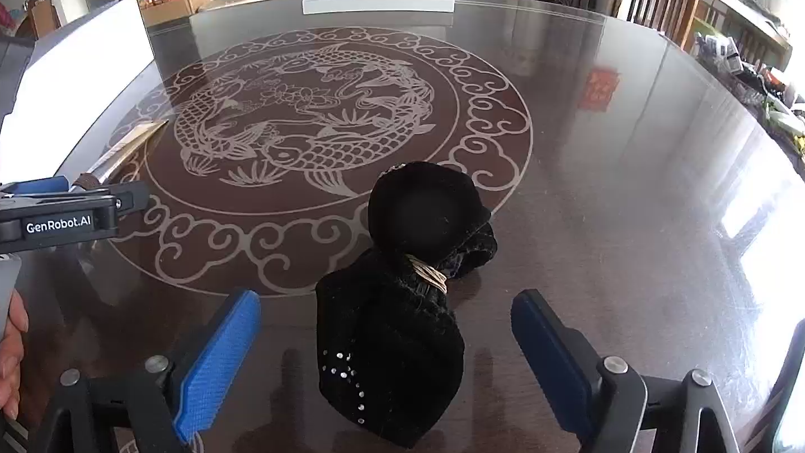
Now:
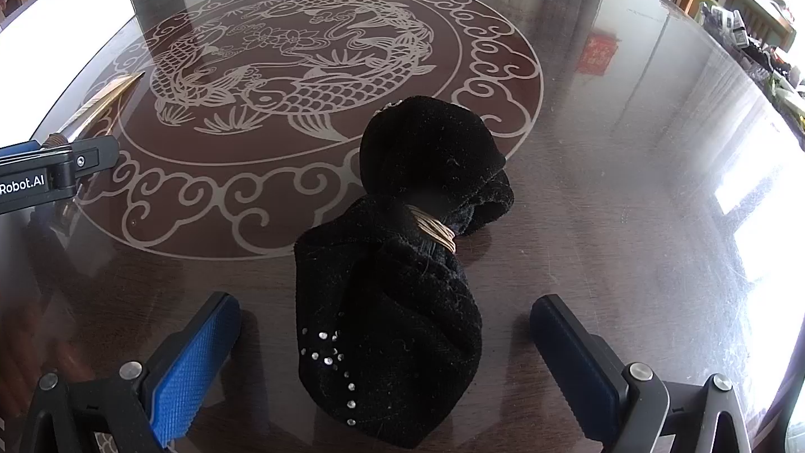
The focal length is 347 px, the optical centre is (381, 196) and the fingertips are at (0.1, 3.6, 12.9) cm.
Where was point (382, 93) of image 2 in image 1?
[387, 152]
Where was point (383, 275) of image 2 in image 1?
[386, 310]
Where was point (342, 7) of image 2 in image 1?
[351, 65]
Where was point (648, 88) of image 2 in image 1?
[643, 130]
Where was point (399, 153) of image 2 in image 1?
[401, 214]
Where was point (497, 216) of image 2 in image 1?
[484, 262]
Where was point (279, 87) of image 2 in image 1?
[295, 144]
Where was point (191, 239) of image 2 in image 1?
[220, 278]
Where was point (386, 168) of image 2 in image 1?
[389, 226]
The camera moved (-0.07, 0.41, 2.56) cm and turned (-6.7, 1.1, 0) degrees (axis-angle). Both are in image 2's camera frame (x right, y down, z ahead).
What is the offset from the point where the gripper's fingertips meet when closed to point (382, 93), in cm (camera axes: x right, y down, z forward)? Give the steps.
Same point in image 1: (387, 152)
Lens distortion: too large to triangulate
Depth by eye ~ 18.6 cm
Right of the camera ~ 0.1 cm
Down from the camera ~ -5.7 cm
From the fingertips = (right, down, depth) - fingertips = (0.1, -5.7, 18.6) - (0.1, 3.6, 12.9) = (0.0, -9.3, 5.7) cm
Between the fingers? no
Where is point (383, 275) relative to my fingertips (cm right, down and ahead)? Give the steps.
Same point in image 1: (386, 310)
Lens distortion: small
Without the rotation = (386, 310) rotated by (6.7, -1.1, 0) degrees = (379, 267)
Disparity in y = 267 - 275 = -8 px, too small to triangulate
Depth by eye ~ 8.4 cm
Right of the camera = (x - centre x) * depth / focal length = (383 - 381) * 8.4 / 347 = 0.0 cm
Down from the camera = (y - centre y) * depth / focal length = (275 - 196) * 8.4 / 347 = 1.9 cm
From the fingertips = (right, down, depth) - fingertips = (0.0, 1.9, 8.4) - (0.1, 3.6, 12.9) = (-0.1, -1.7, -4.5) cm
Between the fingers? no
